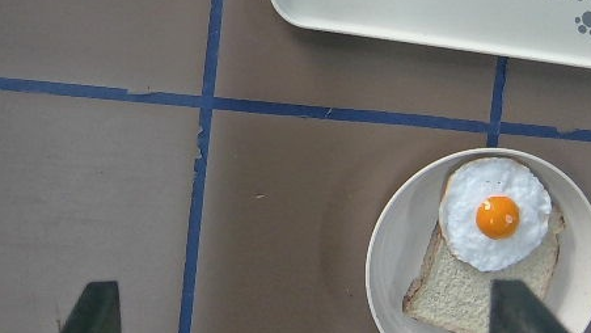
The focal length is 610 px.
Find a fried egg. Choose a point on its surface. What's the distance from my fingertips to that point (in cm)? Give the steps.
Where the fingertips would meet: pixel (299, 296), depth ≈ 16.0 cm
Fried egg: pixel (494, 207), depth ≈ 47.8 cm
Forward = object depth - fingertip depth = 47.8 - 16.0 = 31.8 cm
Right of the fingertips ≈ 17.8 cm
Down from the fingertips ≈ 4.4 cm
Total distance = sqrt(forward^2 + right^2 + down^2) = sqrt(31.8^2 + 17.8^2 + 4.4^2) = 36.7 cm
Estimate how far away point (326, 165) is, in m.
0.502
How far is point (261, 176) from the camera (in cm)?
49.9
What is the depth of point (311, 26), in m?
0.482
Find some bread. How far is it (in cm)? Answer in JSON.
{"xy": [448, 298], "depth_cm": 49.6}
